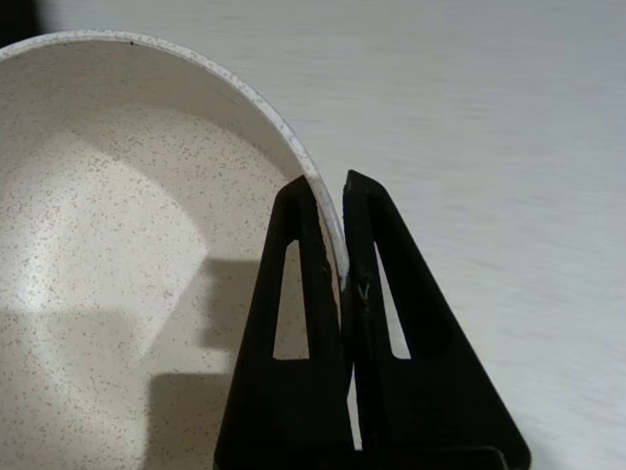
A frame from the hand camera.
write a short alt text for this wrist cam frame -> Black gripper fingers closed around the rim of a speckled cream bowl on a pale surface.
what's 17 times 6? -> 17 times 6 is 102.
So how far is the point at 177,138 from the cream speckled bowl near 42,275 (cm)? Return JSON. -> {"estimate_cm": 6.6}
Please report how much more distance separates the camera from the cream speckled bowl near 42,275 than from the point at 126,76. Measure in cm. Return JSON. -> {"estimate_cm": 2.9}
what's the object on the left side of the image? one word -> Bowl
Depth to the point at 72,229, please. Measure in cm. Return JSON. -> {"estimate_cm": 18.2}
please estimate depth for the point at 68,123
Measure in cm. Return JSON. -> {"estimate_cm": 16.6}
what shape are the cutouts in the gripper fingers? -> They're long and narrow, tapering towards the fingertips.
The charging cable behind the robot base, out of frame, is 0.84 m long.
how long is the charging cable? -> The charging cable is 0.84 m long.
